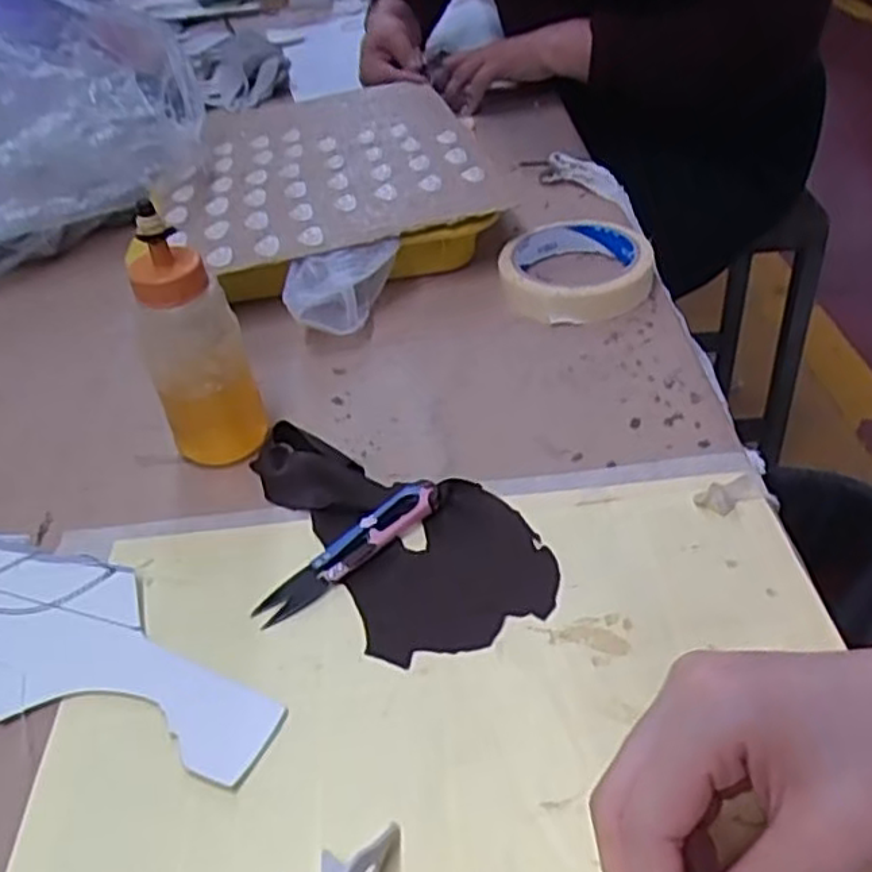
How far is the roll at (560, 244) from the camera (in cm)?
54.4
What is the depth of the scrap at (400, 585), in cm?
39.4
